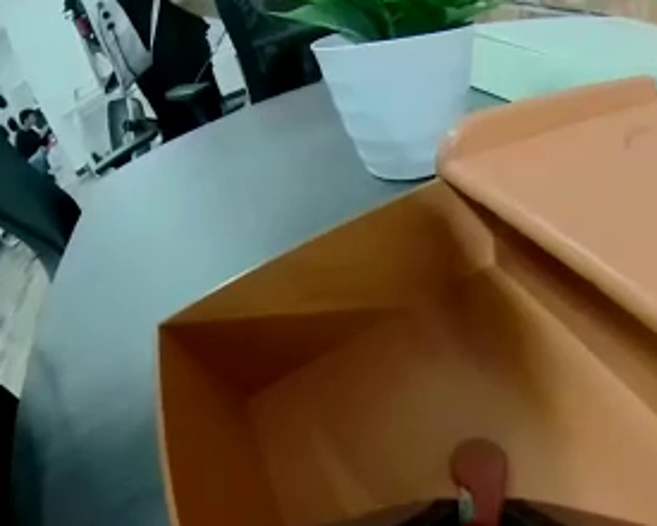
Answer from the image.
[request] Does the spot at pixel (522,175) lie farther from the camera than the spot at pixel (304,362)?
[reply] no
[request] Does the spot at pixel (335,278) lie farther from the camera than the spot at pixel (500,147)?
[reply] yes
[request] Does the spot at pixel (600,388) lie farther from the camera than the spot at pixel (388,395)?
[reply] no
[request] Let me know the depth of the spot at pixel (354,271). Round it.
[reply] ~0.15 metres
